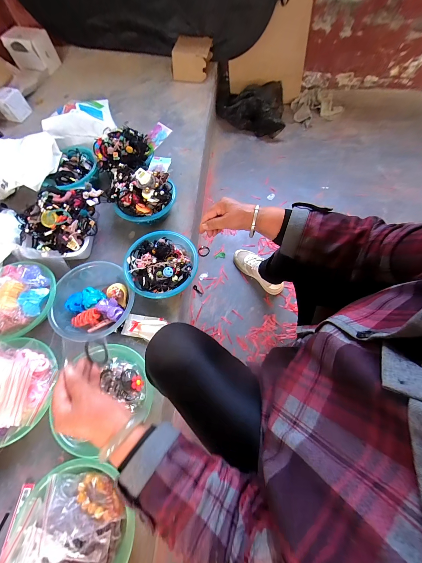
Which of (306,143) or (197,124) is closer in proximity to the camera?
(197,124)

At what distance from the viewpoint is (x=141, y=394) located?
0.570 metres

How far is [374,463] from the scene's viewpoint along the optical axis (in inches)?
6.50

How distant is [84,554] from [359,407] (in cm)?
59.5

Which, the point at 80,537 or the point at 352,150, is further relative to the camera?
the point at 352,150

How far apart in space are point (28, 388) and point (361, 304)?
0.702m

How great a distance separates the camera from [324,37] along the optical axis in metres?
1.121

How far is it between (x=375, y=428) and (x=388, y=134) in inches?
67.68

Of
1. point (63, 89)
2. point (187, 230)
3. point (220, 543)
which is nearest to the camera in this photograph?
point (220, 543)

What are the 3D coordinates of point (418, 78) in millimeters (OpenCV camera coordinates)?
(1215, -1188, 1287)

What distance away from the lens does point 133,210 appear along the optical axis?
0.742 m

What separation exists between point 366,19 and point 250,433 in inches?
72.14

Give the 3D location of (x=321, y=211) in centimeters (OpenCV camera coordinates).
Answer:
(20.1, -12.8, 40.1)

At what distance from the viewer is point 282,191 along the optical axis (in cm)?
111.9

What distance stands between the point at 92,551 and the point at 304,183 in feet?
4.707

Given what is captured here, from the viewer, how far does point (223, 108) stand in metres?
1.263

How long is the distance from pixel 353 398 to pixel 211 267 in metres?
0.780

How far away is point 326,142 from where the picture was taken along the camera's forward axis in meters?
1.237

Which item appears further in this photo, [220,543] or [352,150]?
[352,150]

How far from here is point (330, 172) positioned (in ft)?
3.751

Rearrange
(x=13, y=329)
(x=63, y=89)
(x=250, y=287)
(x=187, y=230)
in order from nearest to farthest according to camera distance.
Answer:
(x=13, y=329) < (x=187, y=230) < (x=250, y=287) < (x=63, y=89)

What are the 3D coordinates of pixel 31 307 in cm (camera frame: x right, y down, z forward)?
(-49.7, 7.2, 60.9)

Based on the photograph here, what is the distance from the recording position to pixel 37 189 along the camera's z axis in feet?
2.739
